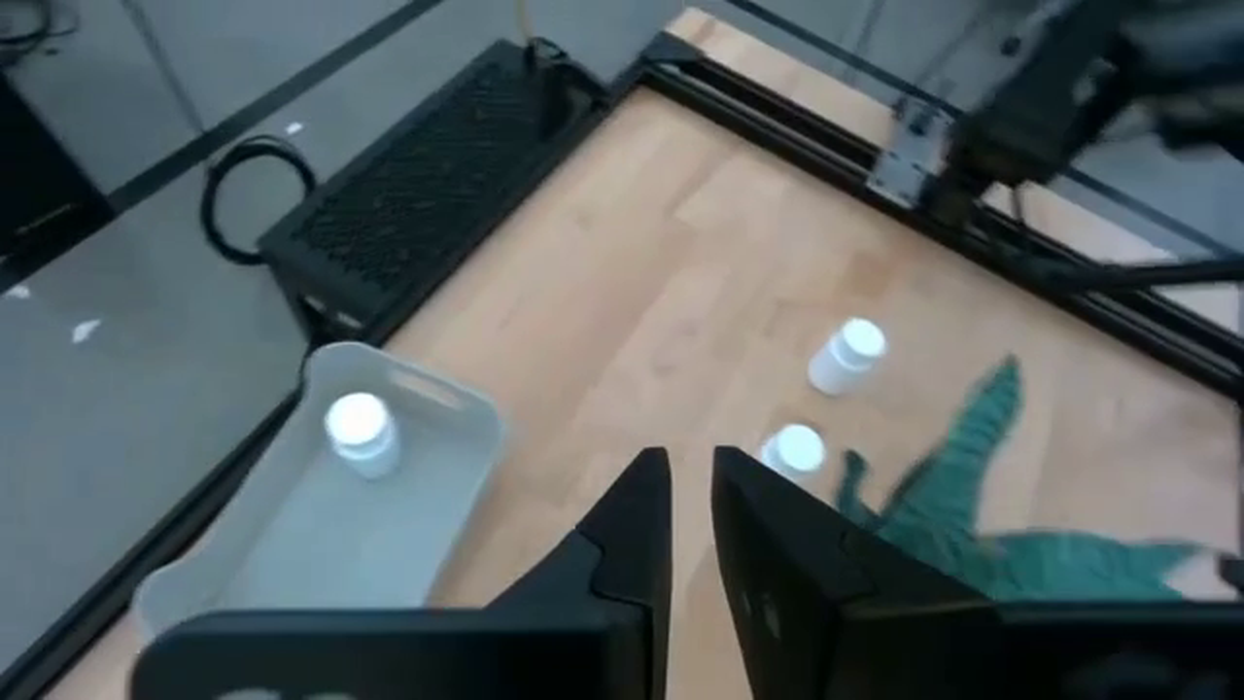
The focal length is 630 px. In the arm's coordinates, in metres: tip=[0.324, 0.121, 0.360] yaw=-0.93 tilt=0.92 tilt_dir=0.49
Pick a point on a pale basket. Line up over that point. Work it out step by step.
Pale basket: pixel (311, 545)
Where the gripper would land: (534, 671)
Offset right in the image: about -0.157 m
Offset up in the image: about 0.074 m
Image right, in the arm's axes = (cos(yaw), sin(yaw)) = (cos(-0.93), sin(-0.93)) = (0.598, -0.802)
Image up, in the arm's axes = (-sin(yaw), cos(yaw)) = (0.802, 0.598)
Move = offset right * image right + offset up * image up = -0.157 * (0.598, -0.802) + 0.074 * (0.802, 0.598) = (-0.035, 0.170) m
Goal = tip + move = (0.324, 0.121) + (-0.035, 0.170) = (0.289, 0.291) m
Length of the move = sqrt((-0.035)^2 + 0.170^2) = 0.174 m
Lined up already (within 0.02 m)? 0.174 >= 0.02, so no
